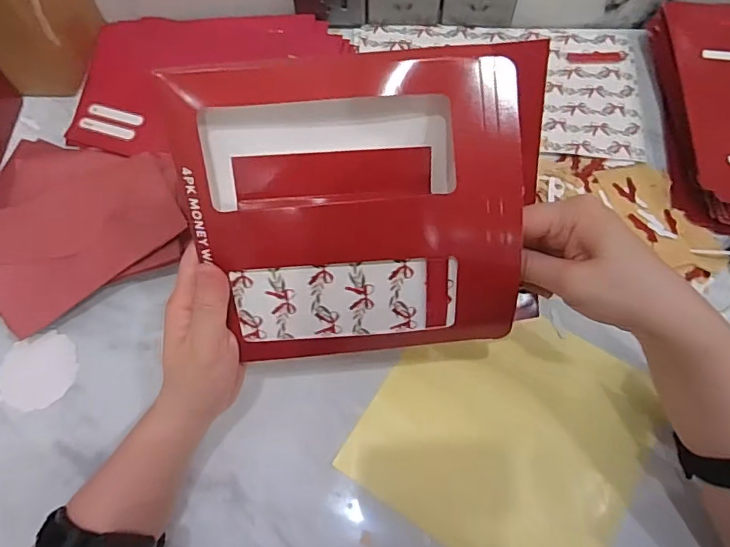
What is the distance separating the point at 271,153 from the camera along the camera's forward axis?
0.31m

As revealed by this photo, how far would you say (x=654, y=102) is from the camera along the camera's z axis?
566 mm

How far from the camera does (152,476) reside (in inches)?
13.53

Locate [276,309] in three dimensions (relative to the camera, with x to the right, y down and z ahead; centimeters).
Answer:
(-5.9, 2.4, 33.6)

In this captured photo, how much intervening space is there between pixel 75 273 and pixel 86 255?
0.061ft

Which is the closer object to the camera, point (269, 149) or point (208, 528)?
point (269, 149)

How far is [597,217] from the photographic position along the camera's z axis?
0.987 ft

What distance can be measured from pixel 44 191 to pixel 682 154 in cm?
63.0

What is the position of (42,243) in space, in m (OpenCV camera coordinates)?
(-0.294, -0.028, 0.457)

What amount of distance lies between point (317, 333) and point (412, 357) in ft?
0.41

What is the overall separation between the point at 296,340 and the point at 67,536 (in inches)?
7.64

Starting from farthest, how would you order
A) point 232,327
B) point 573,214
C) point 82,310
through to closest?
point 82,310
point 232,327
point 573,214

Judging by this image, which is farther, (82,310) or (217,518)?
(82,310)

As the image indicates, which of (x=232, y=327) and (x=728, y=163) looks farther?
(x=728, y=163)

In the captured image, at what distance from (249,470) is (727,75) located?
2.010ft

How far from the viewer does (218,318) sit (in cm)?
32.3

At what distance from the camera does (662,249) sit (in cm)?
47.8

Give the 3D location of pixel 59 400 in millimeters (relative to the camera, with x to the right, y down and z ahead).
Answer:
(-264, 110, 434)

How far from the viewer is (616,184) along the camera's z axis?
1.689 feet

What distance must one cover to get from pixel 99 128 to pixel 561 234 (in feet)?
1.64

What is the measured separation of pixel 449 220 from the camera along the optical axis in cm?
32.9

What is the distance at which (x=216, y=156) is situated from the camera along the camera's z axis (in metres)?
0.30

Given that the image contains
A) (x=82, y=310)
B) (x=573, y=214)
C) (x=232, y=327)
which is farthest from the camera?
(x=82, y=310)
